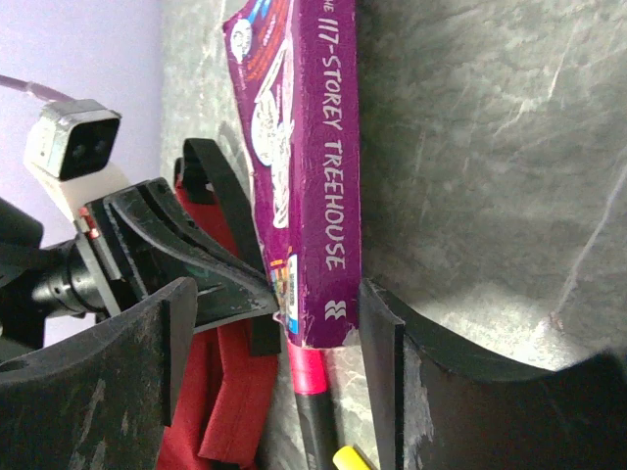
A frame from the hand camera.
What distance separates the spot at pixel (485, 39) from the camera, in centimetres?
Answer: 14.8 centimetres.
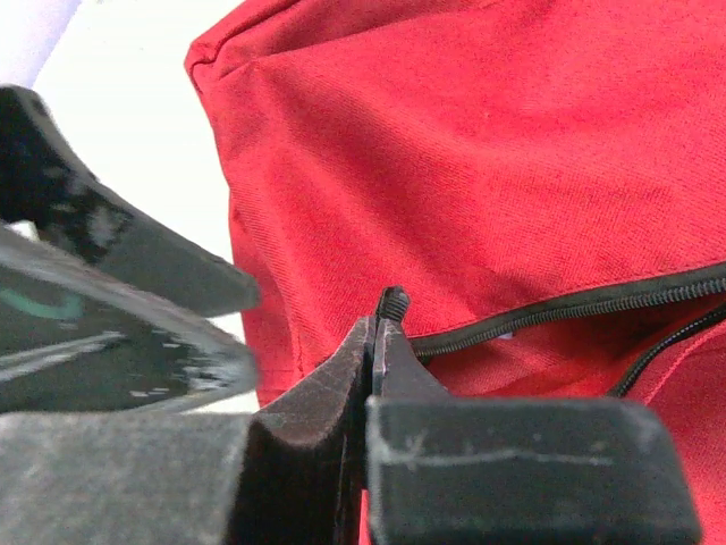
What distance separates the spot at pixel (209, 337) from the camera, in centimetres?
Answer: 13.5 centimetres.
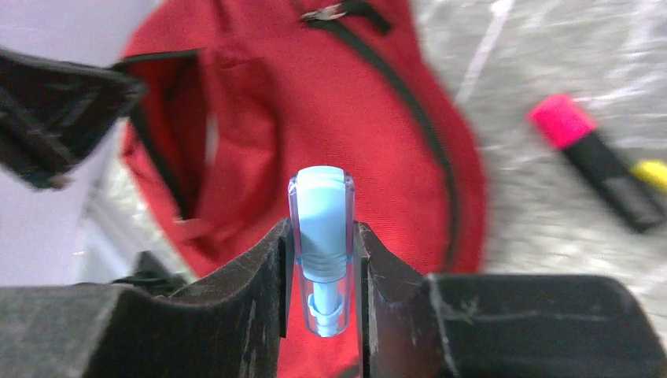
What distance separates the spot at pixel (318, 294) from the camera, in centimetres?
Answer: 15.2 centimetres.
